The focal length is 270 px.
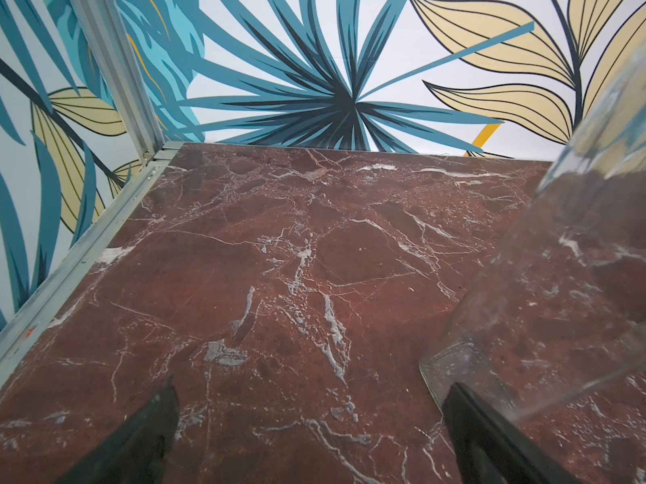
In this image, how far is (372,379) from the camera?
192 millimetres

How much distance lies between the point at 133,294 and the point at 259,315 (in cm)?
11.1

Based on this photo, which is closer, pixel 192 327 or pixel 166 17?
pixel 192 327

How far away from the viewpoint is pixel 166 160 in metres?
0.362

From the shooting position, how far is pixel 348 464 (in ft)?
0.523

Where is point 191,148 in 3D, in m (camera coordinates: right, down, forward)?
(-0.191, -0.127, 0.387)

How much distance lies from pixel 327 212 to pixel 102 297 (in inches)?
8.70

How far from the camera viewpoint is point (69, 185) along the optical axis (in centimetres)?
30.6

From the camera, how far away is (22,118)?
0.253 meters

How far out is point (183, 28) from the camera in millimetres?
336

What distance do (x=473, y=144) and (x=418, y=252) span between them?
0.865 feet

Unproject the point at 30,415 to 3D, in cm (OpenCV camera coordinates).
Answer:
(-18.5, 10.3, 16.4)

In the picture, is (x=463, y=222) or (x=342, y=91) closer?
(x=463, y=222)

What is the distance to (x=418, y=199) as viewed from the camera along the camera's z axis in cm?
33.2

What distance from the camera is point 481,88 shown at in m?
0.383

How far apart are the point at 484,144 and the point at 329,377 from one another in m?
0.418

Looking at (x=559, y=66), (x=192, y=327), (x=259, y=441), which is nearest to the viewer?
(x=259, y=441)
